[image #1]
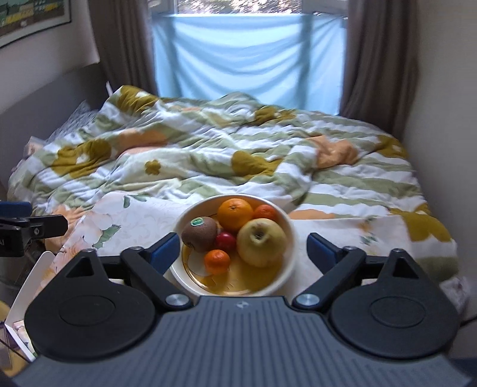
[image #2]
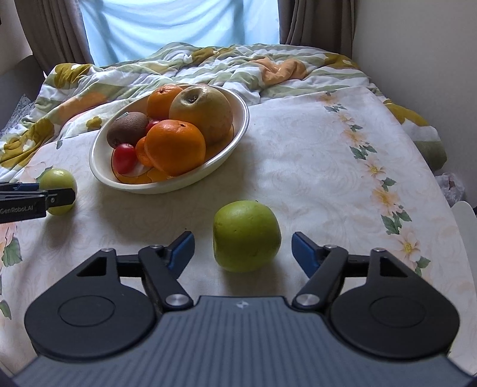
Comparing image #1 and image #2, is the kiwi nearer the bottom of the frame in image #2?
no
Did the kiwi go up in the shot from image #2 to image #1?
no
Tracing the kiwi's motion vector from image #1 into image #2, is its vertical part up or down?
up
